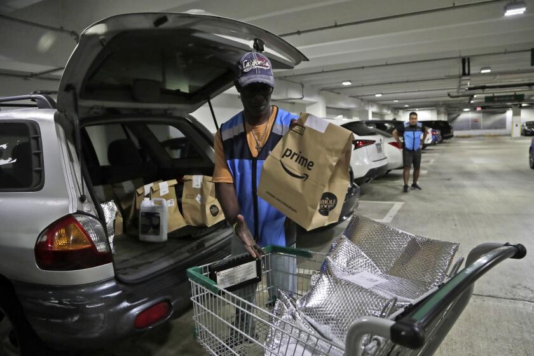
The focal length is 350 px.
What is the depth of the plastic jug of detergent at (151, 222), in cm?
290.6
